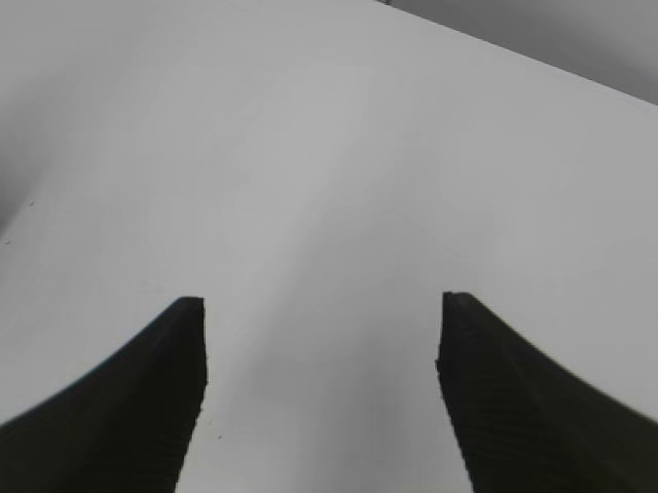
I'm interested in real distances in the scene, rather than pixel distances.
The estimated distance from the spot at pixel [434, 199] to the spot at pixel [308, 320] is 5.4 inches.
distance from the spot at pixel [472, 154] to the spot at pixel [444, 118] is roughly 1.5 inches
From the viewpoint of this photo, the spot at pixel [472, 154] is 16.2 inches away.
